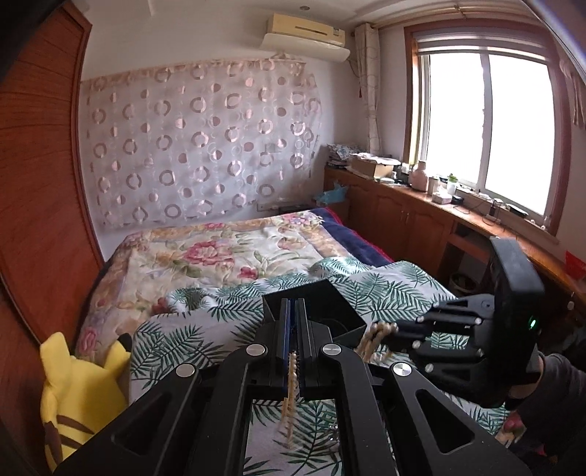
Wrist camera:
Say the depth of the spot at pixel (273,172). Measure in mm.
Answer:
2090 mm
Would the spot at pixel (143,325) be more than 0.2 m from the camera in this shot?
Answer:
Yes
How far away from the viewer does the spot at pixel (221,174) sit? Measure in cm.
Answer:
190.4 cm
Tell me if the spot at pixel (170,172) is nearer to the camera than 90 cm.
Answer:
No
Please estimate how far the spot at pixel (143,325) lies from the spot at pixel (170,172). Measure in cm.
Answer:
175.3 cm
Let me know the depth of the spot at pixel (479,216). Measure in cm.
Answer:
112.7 cm
